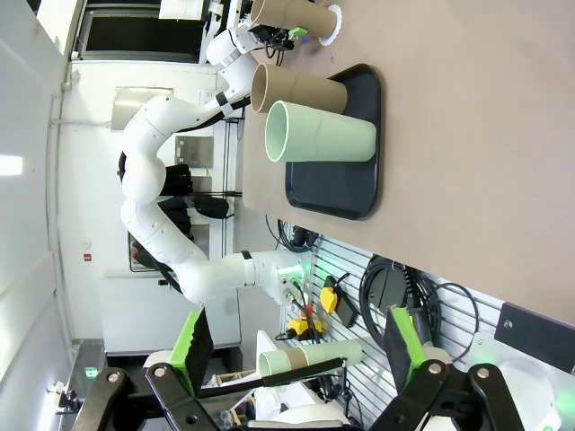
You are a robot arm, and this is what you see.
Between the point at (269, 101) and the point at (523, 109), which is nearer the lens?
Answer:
point at (523, 109)
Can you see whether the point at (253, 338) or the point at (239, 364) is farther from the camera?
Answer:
point at (239, 364)
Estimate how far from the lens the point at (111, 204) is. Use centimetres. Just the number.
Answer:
377.1
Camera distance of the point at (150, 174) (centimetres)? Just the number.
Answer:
72.8
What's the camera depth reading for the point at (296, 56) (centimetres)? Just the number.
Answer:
73.6
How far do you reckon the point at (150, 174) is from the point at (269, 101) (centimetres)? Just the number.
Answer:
38.8
